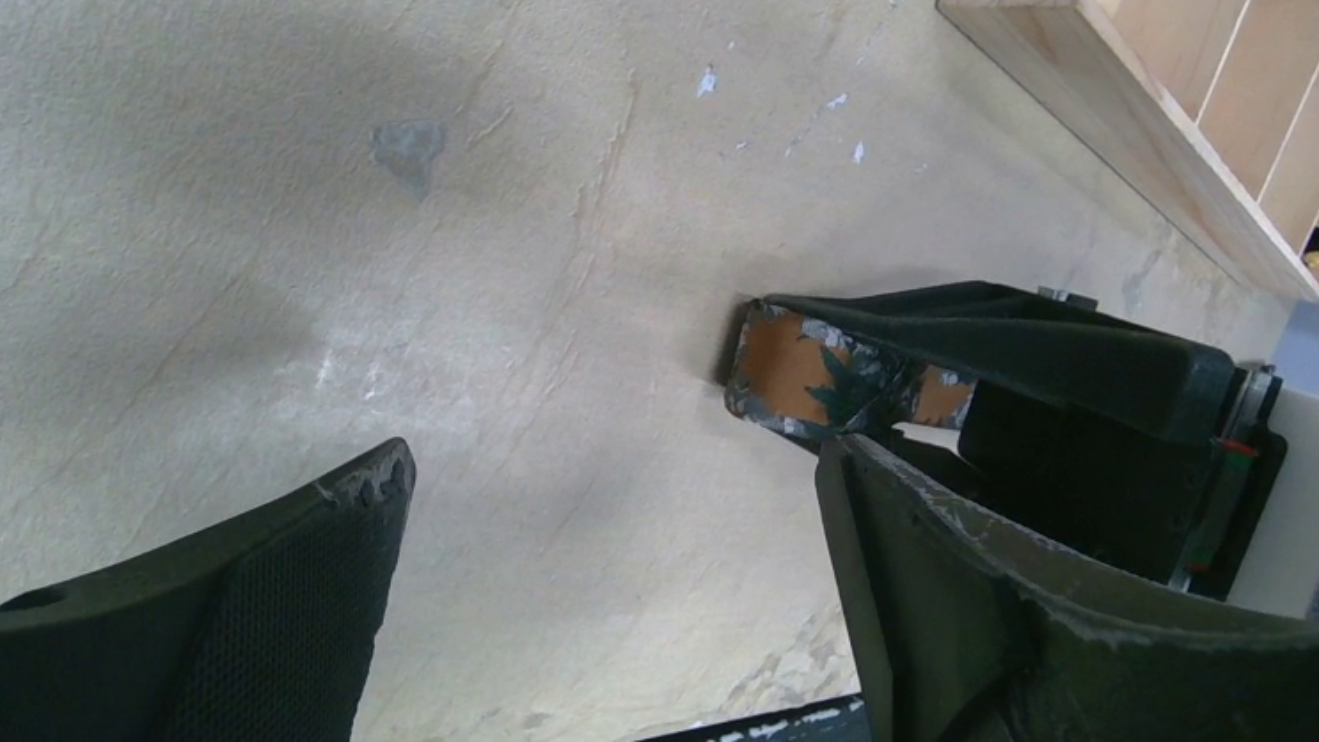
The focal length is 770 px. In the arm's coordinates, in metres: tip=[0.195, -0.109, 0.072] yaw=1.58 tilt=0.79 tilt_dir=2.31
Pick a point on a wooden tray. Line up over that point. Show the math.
Wooden tray: pixel (1193, 13)
Going straight down, the gripper lands at: (490, 353)
Offset right in the image ~ 0.283 m
Offset up in the image ~ 0.091 m
Image right, in the arm's axes = (cos(yaw), sin(yaw)) = (cos(1.58), sin(1.58)) = (-0.009, 1.000)
Image up, in the arm's axes = (-sin(yaw), cos(yaw)) = (-1.000, -0.009)
Move = offset right * image right + offset up * image up = 0.283 * (-0.009, 1.000) + 0.091 * (-1.000, -0.009) = (-0.094, 0.282) m
Target = tip + move = (0.195, -0.109) + (-0.094, 0.282) = (0.101, 0.173) m
Length of the move = sqrt((-0.094)**2 + 0.282**2) = 0.297 m
Lined up already (within 0.02 m)? 0.297 >= 0.02, so no
